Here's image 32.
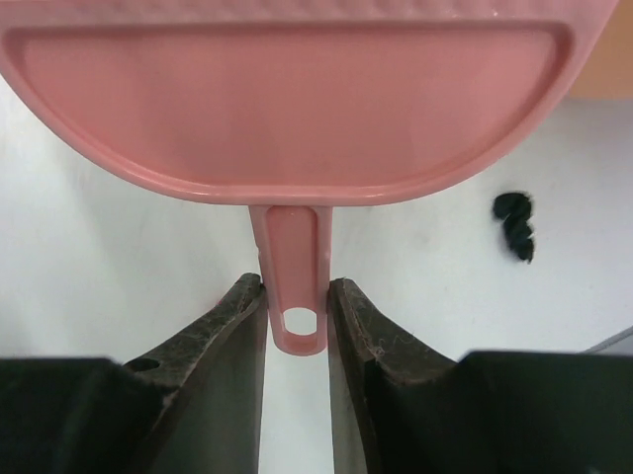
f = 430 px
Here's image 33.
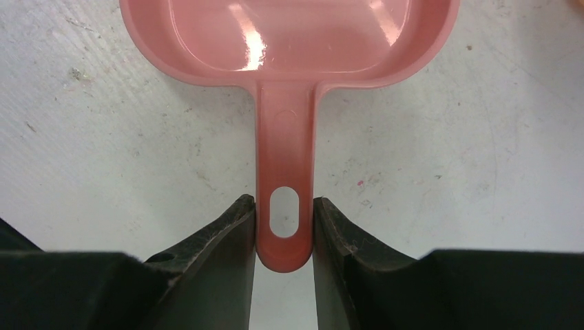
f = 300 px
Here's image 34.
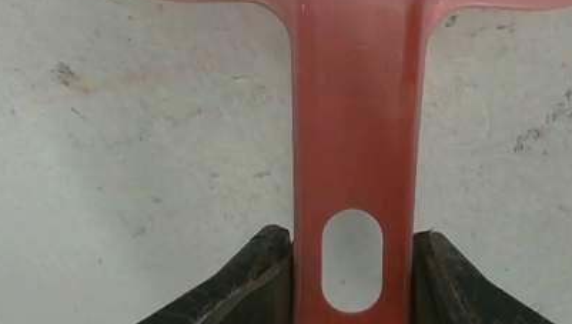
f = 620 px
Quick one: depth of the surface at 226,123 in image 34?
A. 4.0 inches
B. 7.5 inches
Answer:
B. 7.5 inches
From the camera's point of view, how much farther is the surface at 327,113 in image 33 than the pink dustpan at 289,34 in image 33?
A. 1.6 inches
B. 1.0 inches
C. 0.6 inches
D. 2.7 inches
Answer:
D. 2.7 inches
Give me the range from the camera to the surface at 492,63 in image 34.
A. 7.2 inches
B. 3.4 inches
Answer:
A. 7.2 inches
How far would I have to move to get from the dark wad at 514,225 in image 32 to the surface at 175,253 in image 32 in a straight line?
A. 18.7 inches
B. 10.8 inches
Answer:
B. 10.8 inches
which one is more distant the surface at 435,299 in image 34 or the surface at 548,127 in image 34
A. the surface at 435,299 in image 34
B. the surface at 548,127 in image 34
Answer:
B. the surface at 548,127 in image 34
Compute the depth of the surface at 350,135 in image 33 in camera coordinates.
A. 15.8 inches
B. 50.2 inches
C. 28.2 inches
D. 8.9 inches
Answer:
D. 8.9 inches
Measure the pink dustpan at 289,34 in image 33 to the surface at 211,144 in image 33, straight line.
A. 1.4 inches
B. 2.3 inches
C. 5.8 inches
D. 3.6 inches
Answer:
D. 3.6 inches
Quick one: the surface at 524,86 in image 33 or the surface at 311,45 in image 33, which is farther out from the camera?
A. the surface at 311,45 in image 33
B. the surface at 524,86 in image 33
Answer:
B. the surface at 524,86 in image 33
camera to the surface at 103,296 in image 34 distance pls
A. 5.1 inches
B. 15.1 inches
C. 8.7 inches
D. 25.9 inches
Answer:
C. 8.7 inches
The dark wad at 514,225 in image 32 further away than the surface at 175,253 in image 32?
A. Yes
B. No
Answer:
A. Yes
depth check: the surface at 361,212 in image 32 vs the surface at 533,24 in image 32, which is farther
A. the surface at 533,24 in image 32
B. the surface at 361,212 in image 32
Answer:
B. the surface at 361,212 in image 32
